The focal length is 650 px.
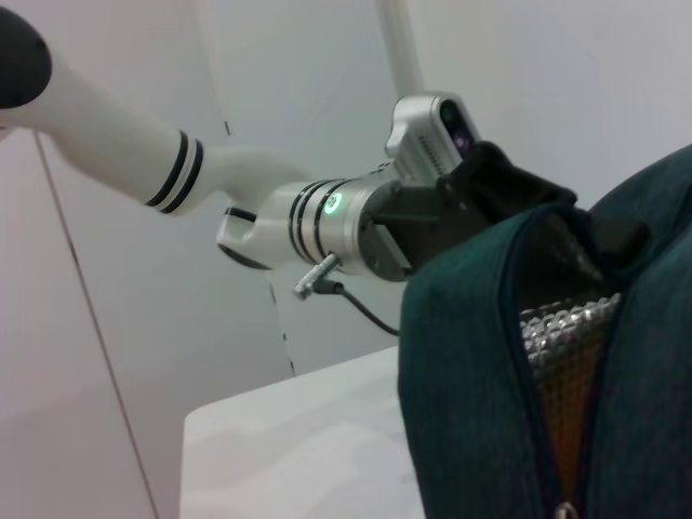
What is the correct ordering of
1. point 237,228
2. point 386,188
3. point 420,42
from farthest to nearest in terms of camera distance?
point 420,42
point 237,228
point 386,188

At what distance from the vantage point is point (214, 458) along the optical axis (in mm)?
556

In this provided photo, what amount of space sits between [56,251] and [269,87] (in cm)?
59.0

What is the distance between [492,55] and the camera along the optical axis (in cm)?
103.5

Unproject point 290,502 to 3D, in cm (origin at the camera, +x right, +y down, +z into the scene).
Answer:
(-4.3, 16.6, 45.5)

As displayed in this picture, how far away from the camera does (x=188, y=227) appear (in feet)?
4.863

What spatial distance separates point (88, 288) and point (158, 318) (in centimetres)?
16.5

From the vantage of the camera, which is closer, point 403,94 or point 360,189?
point 360,189

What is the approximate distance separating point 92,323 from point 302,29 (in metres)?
0.795

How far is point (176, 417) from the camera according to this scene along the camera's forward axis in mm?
1525

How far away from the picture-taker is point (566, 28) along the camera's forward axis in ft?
2.699

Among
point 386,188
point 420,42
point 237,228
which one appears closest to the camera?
point 386,188

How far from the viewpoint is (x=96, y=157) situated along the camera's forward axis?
0.421 meters

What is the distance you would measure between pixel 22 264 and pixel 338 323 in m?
0.709

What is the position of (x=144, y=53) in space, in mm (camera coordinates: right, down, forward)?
(-450, -450, 1422)

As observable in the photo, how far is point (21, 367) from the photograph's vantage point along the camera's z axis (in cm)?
145.6

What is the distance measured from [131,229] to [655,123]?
3.661 feet

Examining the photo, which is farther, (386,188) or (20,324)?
(20,324)

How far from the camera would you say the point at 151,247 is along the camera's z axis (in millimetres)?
1477

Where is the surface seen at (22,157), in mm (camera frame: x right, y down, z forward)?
(-711, -226, 1421)

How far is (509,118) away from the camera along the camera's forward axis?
1.030m

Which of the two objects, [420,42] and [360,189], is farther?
[420,42]

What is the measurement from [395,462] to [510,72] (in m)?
0.704
